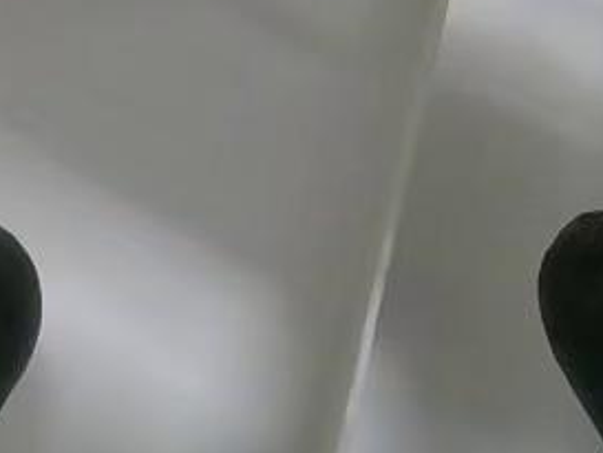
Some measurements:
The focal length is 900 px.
What distance separates point (122, 317) from the camera?
=> 0.129 m
Checking: how far is point (279, 131) from point (87, 197)?
=> 0.034 m
Camera-wise, point (279, 131) or point (418, 436), which is closer?
=> Point (418, 436)
Which is closest to the camera between point (263, 45) and point (144, 292)?
=> Point (144, 292)
In this picture, how far from the camera is point (268, 78)?
=> 0.157 m
camera to point (87, 197) distance pls
=> 0.141 m
Calculate the distance from point (263, 45) to point (418, 436).
=> 0.076 m
